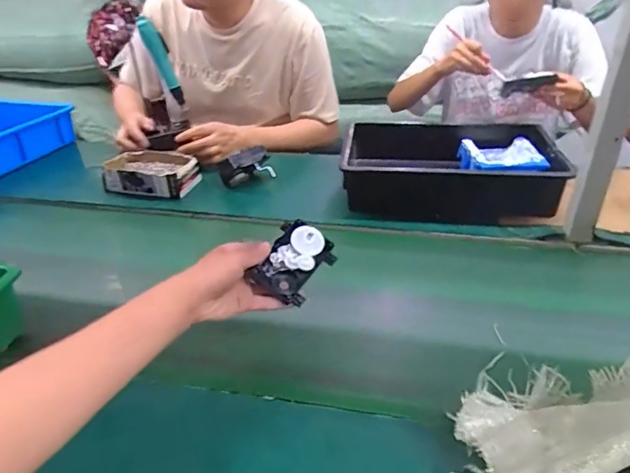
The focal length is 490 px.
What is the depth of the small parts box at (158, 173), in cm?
108.0
